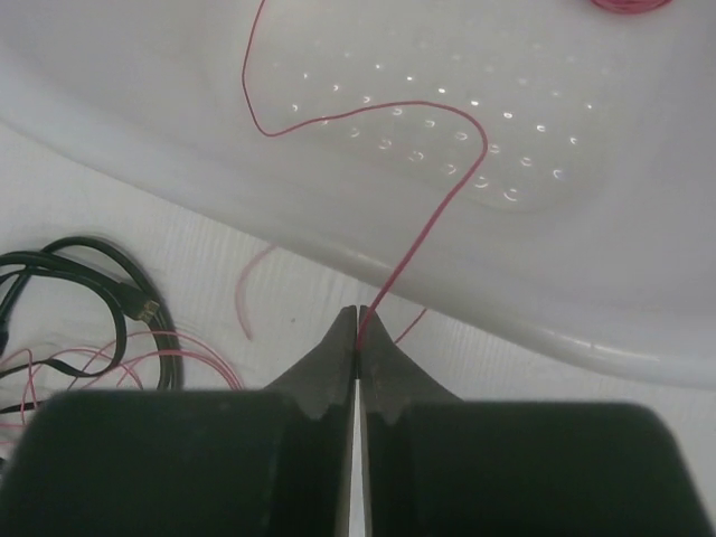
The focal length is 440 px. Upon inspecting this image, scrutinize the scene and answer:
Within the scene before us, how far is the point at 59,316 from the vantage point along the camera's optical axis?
0.855ft

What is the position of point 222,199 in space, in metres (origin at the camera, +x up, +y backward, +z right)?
(0.017, -0.099, -0.031)

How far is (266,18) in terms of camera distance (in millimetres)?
233

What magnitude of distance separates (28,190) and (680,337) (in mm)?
321

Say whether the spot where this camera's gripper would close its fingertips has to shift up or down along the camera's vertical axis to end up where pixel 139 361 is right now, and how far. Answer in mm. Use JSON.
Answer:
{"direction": "down", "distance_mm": 34}

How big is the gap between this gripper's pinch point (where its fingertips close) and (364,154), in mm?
116

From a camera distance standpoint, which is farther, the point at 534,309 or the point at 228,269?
the point at 228,269

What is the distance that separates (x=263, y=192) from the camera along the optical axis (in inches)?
3.91

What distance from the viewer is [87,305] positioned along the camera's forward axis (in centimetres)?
25.8

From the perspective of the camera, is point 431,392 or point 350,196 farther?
point 350,196

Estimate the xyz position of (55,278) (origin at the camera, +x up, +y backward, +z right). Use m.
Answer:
(-0.002, -0.248, -0.175)

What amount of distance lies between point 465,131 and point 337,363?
0.556 feet

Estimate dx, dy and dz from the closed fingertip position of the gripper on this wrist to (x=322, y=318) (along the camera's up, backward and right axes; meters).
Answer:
(-0.007, -0.092, -0.019)

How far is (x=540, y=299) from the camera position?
9.2 cm

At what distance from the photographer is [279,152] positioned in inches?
9.40

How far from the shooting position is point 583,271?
0.714 feet

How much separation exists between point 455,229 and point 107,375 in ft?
0.718

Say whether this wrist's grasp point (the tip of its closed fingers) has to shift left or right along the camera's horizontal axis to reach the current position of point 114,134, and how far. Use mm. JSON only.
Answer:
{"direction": "left", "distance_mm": 55}

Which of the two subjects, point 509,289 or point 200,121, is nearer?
point 509,289

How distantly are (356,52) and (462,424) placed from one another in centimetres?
23.5

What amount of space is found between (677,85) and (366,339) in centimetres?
21.2

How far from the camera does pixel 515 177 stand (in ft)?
0.735

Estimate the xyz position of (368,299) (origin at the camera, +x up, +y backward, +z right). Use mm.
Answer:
(-14, -238, 5)

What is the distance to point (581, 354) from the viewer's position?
89mm

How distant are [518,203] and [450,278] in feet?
0.493
